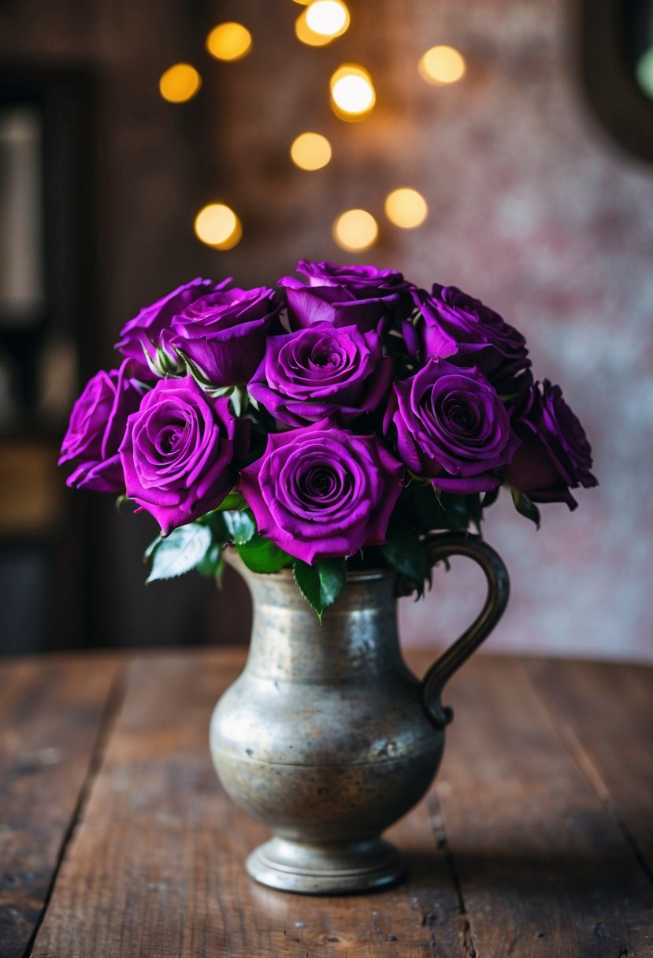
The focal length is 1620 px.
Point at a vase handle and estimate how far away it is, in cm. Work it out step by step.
Position in the image: (480, 623)
Edges: (439, 726), (478, 539)
Span in pixels = sqrt((478 - 439)**2 + (726 - 539)**2) = 191 px
True span ~ 10.9 cm
Depth = focal length * true span / span in pixels = 1620 * 10.9 / 191 = 92.5 cm
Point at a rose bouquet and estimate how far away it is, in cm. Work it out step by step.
Position in the image: (320, 425)
Edges: (68, 429), (577, 421)
Span in pixels = sqrt((577 - 68)**2 + (429 - 421)**2) = 509 px
True span ~ 26.4 cm
Depth = focal length * true span / span in pixels = 1620 * 26.4 / 509 = 84.0 cm
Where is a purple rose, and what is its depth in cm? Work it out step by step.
Position in the image: (323, 491)
Edges: (243, 491), (399, 489)
Span in pixels = sqrt((399 - 243)**2 + (491 - 489)**2) = 156 px
True span ~ 7.8 cm
Depth = focal length * true span / span in pixels = 1620 * 7.8 / 156 = 81.0 cm
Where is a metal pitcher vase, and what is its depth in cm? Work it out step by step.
Position in the image: (337, 723)
Edges: (280, 887), (432, 536)
Span in pixels = sqrt((432 - 280)**2 + (887 - 536)**2) = 382 px
True span ~ 21.4 cm
Depth = focal length * true span / span in pixels = 1620 * 21.4 / 382 = 90.8 cm
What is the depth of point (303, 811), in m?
0.897
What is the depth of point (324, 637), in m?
0.901
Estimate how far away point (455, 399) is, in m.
0.826
